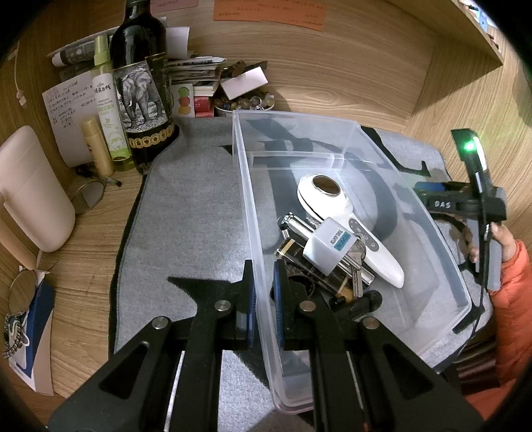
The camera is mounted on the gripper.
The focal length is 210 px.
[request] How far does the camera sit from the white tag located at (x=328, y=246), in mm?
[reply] 136 mm.
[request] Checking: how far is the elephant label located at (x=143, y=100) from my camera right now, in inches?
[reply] 6.7 in.
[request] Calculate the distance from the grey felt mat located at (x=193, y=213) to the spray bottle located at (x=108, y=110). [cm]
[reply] 19.1 cm.
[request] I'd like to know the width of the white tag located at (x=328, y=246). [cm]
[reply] 2.8 cm.
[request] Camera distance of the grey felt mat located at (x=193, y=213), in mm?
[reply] 207 mm.
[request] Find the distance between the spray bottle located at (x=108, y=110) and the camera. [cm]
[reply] 18.3 cm.
